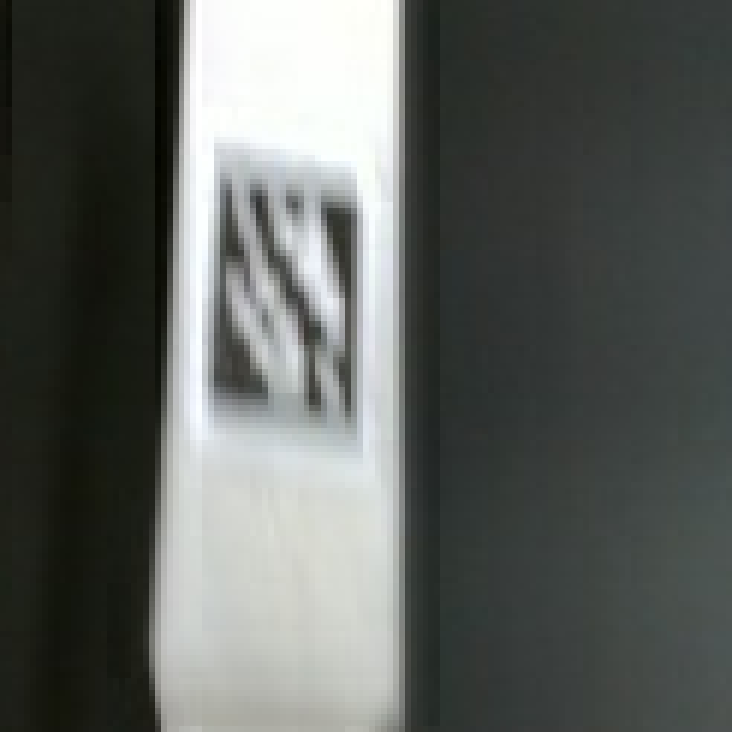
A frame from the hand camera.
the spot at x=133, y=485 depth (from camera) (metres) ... 0.148
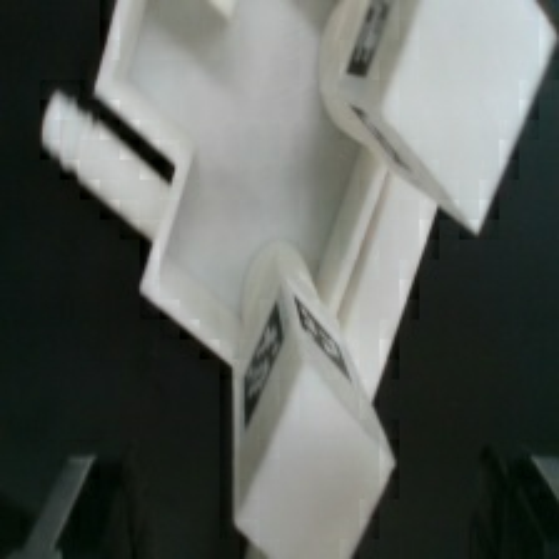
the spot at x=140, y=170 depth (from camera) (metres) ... 0.156
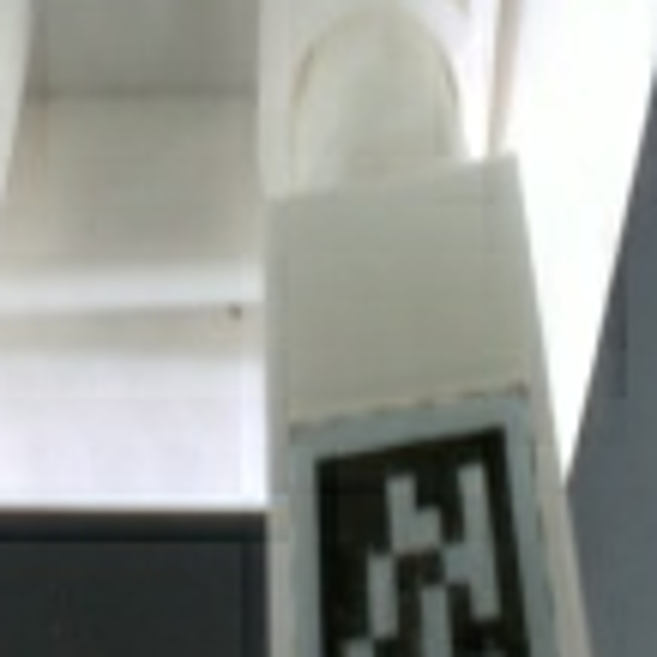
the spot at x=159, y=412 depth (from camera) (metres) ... 0.154
